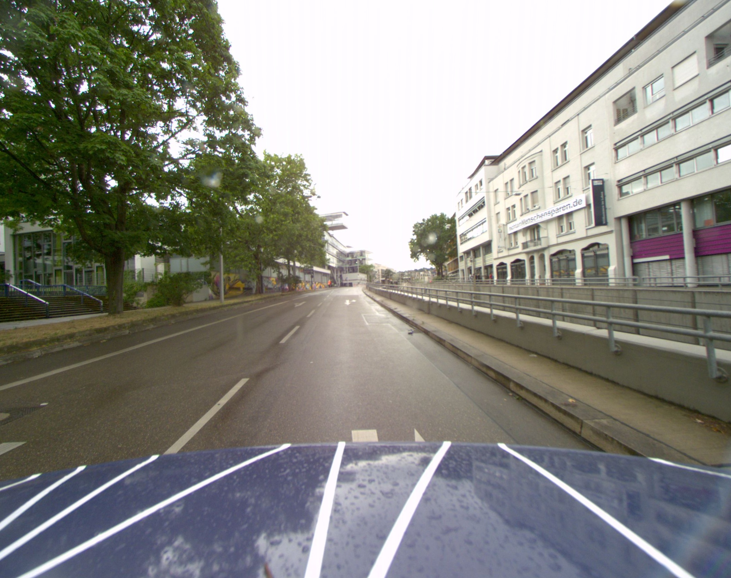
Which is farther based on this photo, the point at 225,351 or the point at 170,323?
the point at 170,323

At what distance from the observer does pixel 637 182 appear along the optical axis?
2712 centimetres

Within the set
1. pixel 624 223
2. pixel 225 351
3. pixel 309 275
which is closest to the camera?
pixel 225 351

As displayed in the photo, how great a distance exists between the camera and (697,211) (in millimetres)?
22617

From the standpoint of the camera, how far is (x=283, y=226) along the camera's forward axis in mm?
25170

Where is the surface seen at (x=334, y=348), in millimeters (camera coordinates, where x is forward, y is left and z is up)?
(7813, 828, -1494)

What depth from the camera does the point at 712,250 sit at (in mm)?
21512

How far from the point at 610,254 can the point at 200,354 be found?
32.3 meters

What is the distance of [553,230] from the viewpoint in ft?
114

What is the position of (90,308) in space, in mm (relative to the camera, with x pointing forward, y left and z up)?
(21444, 20328, -1410)

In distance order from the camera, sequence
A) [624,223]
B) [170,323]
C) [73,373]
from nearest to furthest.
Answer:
[73,373] < [170,323] < [624,223]

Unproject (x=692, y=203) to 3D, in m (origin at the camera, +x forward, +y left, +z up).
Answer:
(22.68, -21.81, 5.75)

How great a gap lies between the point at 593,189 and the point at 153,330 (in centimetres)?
3329

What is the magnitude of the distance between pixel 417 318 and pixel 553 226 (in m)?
30.1

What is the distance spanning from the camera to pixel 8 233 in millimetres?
32104

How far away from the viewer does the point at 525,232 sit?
39244mm

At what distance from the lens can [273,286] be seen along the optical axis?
4781 cm

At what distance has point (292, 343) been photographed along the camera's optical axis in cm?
871

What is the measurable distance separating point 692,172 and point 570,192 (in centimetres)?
1037

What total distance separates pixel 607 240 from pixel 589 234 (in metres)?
2.08

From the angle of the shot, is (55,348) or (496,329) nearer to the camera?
(496,329)

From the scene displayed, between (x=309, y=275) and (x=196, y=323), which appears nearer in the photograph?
(x=196, y=323)

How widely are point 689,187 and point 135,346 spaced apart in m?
31.6
